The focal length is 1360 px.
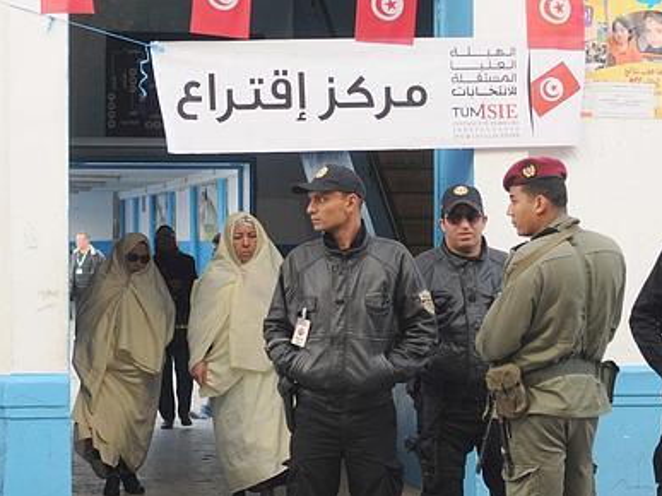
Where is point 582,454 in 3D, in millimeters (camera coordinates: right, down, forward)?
(964, 792, 5280)

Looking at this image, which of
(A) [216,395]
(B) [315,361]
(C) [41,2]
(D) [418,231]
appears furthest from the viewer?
(D) [418,231]

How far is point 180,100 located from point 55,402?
63.9 inches

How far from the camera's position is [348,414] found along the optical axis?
5.43 metres

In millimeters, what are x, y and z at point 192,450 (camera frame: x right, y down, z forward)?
(-1041, 1525, 10196)

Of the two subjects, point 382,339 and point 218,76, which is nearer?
point 382,339

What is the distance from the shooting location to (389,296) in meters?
5.49

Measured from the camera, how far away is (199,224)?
11065mm

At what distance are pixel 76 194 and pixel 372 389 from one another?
8.80 m

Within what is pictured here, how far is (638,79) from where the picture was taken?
717 cm

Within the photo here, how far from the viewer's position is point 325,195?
5526mm

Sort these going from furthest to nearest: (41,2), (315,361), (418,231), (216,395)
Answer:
1. (418,231)
2. (216,395)
3. (41,2)
4. (315,361)

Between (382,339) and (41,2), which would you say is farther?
(41,2)

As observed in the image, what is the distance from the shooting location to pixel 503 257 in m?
6.35

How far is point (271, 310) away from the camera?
565cm

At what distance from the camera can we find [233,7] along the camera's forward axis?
6831 mm

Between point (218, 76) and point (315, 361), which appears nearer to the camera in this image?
point (315, 361)

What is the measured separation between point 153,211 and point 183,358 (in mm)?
1507

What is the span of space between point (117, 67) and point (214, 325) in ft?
13.0

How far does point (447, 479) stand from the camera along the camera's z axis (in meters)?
6.10

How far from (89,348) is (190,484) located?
1190mm

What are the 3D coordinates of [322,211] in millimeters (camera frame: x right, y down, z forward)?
(-35, -149, 5532)

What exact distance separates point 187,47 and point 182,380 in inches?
187
